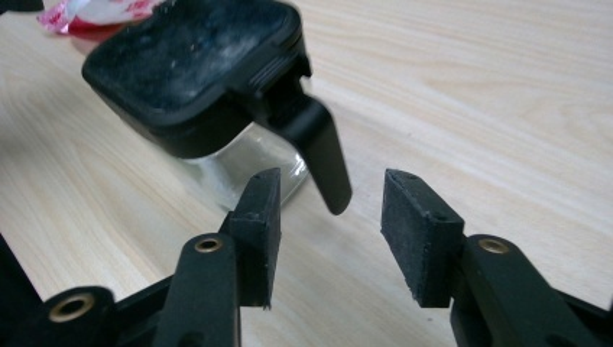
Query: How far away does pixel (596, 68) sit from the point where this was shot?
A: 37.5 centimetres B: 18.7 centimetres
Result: B
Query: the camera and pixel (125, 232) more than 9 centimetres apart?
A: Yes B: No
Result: A
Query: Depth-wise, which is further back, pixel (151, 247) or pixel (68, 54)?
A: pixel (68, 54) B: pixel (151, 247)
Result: A
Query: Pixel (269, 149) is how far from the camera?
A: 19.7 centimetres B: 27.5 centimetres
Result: A
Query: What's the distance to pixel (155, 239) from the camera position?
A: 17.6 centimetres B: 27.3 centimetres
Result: A
